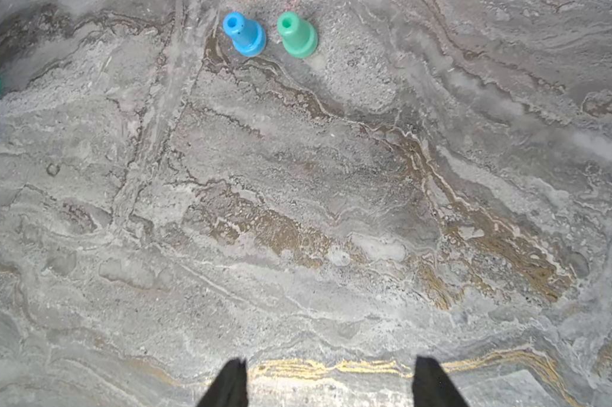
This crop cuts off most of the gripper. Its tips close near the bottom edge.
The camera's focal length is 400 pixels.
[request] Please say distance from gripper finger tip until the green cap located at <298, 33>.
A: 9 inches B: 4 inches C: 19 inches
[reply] A: 9 inches
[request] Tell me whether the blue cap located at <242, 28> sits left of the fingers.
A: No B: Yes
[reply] B: Yes
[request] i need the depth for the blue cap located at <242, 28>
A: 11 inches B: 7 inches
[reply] A: 11 inches
